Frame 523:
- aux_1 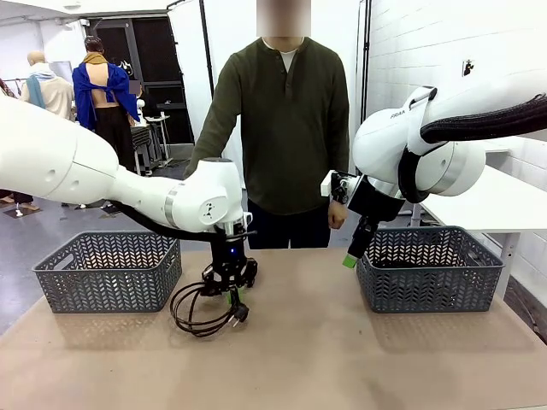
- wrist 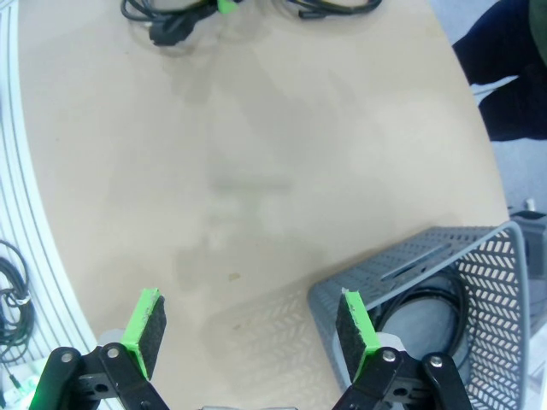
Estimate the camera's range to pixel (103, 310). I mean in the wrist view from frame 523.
31.2 cm
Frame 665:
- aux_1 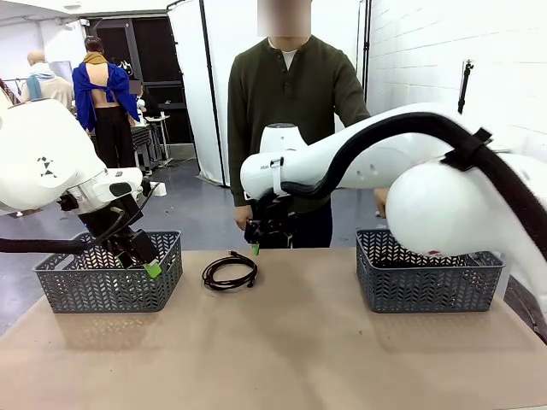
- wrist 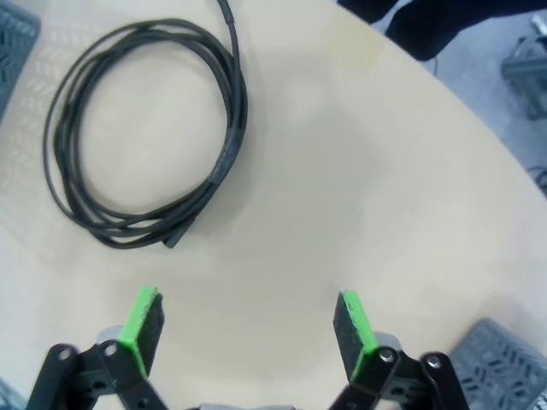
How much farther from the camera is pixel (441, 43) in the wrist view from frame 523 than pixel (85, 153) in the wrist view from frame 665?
14.5 cm
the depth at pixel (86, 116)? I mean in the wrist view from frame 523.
30.4 cm
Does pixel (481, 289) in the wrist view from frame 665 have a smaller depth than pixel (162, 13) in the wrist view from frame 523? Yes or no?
yes
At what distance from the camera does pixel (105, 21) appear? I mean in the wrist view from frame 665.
19.3 cm
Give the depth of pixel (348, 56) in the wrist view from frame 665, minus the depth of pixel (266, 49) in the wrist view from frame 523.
-12.3 cm
